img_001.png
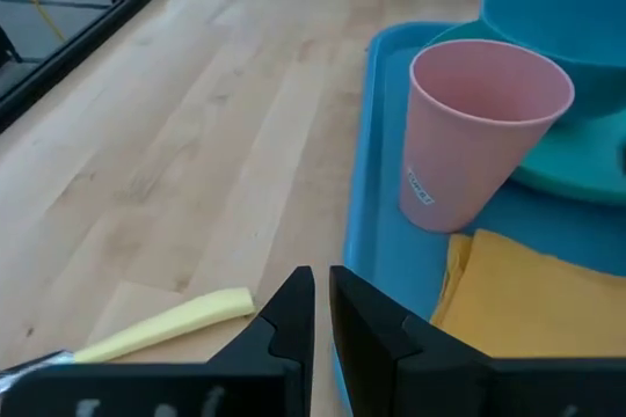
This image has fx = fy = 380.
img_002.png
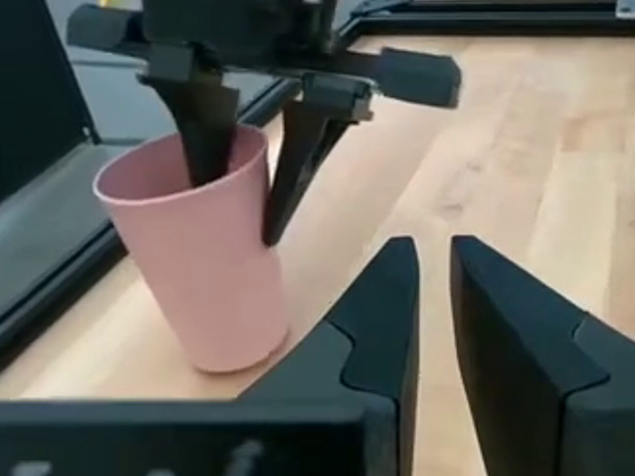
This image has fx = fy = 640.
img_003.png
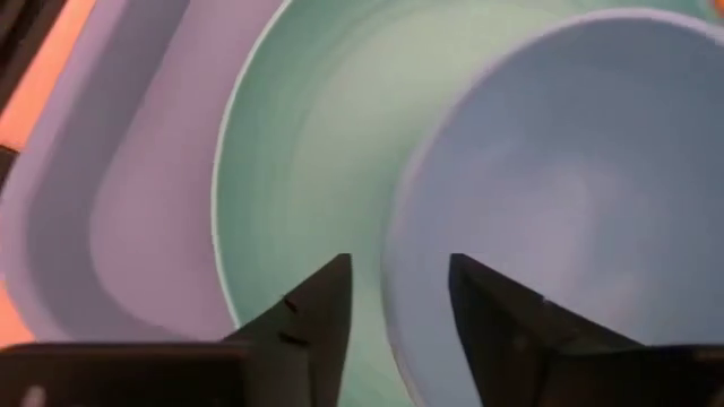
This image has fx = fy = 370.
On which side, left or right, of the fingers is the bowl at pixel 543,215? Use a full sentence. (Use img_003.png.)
The side of the gripper that the bowl at pixel 543,215 is on is the right.
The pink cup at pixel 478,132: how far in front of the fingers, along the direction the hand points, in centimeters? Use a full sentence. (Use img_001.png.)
The along-axis distance from the fingertips to the pink cup at pixel 478,132 works out to 9.9 cm.
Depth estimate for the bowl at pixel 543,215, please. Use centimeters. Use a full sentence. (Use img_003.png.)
The depth of the bowl at pixel 543,215 is 14.8 cm.
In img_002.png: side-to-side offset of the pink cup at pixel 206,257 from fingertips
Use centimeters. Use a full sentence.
The arm's lateral step to align the jaws with the pink cup at pixel 206,257 is 8.0 cm left.
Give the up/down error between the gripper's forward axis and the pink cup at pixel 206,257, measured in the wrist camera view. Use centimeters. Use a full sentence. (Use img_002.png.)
Aligning the fingers with the pink cup at pixel 206,257, as seen in the wrist camera, takes a vertical move of 8.4 cm down.
